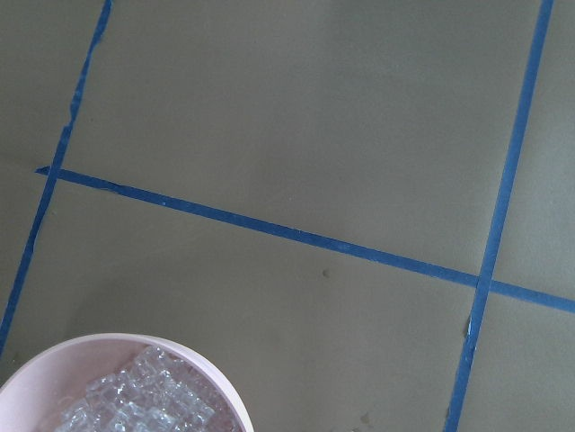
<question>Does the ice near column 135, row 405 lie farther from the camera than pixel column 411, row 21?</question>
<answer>No</answer>
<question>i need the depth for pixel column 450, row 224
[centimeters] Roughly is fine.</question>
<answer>36 centimeters</answer>
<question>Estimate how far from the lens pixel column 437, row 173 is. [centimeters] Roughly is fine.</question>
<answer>36 centimeters</answer>
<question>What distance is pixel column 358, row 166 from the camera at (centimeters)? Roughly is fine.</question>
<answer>37 centimeters</answer>
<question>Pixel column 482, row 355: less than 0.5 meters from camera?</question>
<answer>Yes</answer>
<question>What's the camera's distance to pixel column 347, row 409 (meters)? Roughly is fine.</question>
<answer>0.35 meters</answer>
